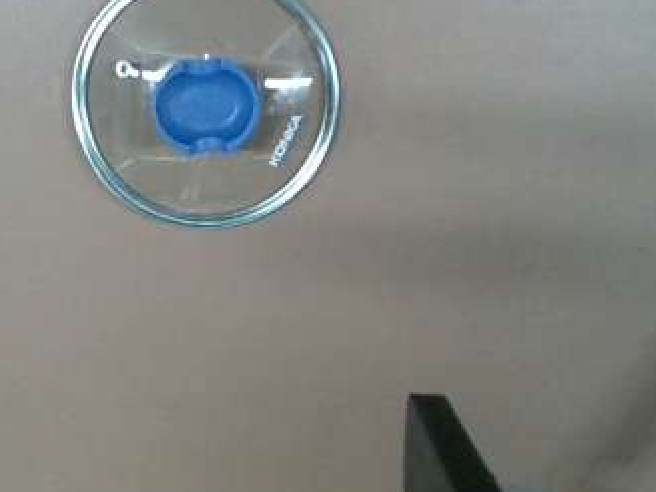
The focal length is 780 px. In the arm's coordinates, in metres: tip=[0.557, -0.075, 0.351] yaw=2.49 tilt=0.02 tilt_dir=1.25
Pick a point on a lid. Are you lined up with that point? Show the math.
Lid: pixel (205, 73)
Going straight down, the gripper lands at: (207, 176)
Offset right in the image ≈ 0.001 m
Offset up in the image ≈ 0.070 m
Image right, in the arm's axes = (cos(yaw), sin(yaw)) = (cos(2.49), sin(2.49)) = (-0.795, 0.606)
Image up, in the arm's axes = (-sin(yaw), cos(yaw)) = (-0.606, -0.795)
Move = offset right × image right + offset up × image up = 0.001 × (-0.795, 0.606) + 0.070 × (-0.606, -0.795) = (-0.043, -0.055) m
Target = tip + move = (0.557, -0.075) + (-0.043, -0.055) = (0.514, -0.130) m
Length of the move = √((-0.043)² + (-0.055)²) = 0.070 m
Lined up (within 0.02 m)? 0.070 ≥ 0.02, so no
